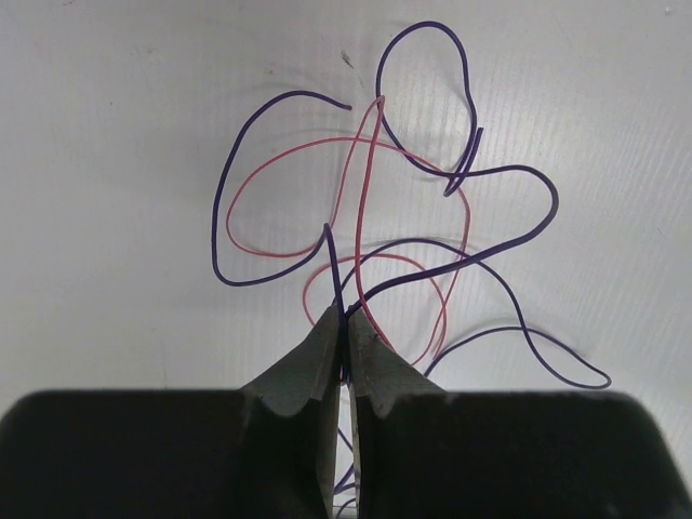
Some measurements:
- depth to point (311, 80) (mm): 183
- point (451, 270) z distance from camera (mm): 216
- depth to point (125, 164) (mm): 196
